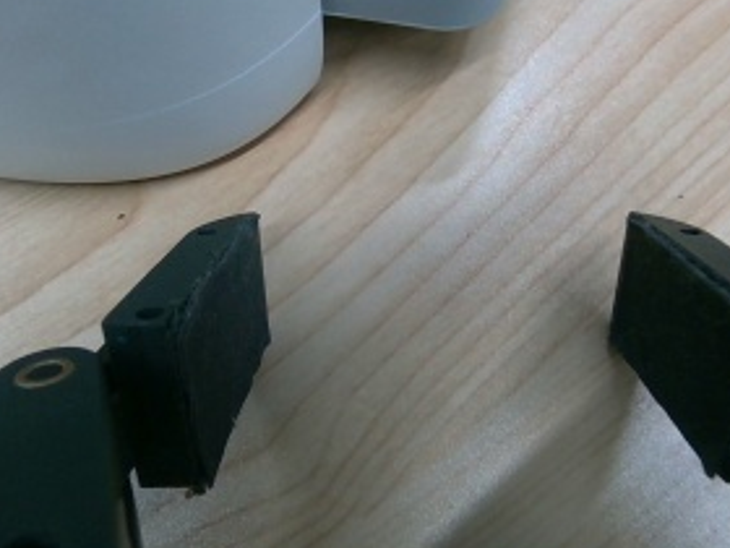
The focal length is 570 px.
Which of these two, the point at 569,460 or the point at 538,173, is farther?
the point at 538,173

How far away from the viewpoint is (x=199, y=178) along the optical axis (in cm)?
12.3

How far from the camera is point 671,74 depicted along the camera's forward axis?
0.13 metres

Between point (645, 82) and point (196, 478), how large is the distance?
0.414 ft

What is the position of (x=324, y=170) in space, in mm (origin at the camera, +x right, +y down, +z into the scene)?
(-8, -22, 122)

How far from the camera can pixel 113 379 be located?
69 mm

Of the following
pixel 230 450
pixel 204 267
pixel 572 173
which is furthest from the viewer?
pixel 572 173

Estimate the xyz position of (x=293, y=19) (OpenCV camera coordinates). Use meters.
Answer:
(-0.013, -0.046, 0.103)

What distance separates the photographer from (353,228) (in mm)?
116

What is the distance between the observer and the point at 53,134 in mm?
105

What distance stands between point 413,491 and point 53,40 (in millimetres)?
91

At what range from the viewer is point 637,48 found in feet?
0.44

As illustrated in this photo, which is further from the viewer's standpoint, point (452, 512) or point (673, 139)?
point (673, 139)

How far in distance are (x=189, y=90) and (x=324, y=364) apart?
0.05m

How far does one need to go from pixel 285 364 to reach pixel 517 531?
4.9 cm

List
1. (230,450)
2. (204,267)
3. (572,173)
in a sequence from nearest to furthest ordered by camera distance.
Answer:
1. (204,267)
2. (230,450)
3. (572,173)

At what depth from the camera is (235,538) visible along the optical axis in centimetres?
9.3

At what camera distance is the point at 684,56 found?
132mm

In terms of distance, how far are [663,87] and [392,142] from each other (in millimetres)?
66

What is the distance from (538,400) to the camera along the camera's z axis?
0.10 meters

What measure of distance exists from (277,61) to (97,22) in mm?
31

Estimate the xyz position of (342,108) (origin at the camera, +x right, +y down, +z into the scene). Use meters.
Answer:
(-0.005, -0.038, 0.129)

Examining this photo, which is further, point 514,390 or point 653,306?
point 514,390
